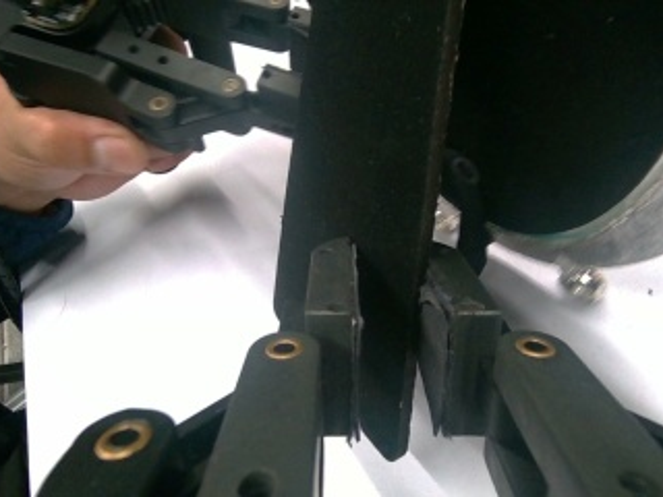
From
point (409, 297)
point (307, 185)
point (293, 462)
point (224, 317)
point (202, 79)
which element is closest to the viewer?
point (293, 462)

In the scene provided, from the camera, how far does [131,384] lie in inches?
7.47

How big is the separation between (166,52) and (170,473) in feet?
0.433

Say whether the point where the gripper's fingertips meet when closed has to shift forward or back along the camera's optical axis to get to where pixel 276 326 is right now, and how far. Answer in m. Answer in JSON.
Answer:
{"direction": "forward", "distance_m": 0.066}

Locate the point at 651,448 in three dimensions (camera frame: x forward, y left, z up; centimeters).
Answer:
(4.7, -3.4, -2.1)

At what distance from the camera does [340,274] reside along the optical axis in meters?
0.083

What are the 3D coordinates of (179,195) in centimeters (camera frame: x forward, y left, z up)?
(27.0, 9.0, 3.1)

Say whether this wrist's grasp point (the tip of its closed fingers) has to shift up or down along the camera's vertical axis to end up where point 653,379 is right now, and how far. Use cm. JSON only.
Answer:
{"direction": "down", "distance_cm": 2.9}

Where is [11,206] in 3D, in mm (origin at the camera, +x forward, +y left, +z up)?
(241, 169, 22)

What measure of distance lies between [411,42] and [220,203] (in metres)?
0.183

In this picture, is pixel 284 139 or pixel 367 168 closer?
pixel 367 168

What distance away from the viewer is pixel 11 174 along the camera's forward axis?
0.667 feet

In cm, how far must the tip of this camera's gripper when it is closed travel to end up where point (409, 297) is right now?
2.9

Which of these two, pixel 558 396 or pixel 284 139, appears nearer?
pixel 558 396

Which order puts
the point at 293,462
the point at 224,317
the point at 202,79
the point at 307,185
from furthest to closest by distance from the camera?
the point at 224,317 → the point at 202,79 → the point at 307,185 → the point at 293,462

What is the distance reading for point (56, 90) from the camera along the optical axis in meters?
0.147

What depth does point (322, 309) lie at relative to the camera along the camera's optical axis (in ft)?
0.237

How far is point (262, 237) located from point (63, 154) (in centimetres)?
8.7

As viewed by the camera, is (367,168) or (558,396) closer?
(558,396)

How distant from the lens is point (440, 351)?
0.240ft

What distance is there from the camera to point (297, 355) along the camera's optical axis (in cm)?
6.5

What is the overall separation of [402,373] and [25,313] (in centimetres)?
24.8

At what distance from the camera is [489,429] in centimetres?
7.0

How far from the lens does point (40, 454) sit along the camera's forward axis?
0.184m

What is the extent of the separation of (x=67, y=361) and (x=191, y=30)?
0.160 m

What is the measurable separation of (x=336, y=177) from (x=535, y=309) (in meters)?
0.083

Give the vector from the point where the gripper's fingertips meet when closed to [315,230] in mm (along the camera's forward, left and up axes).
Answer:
(5, 16, 11)
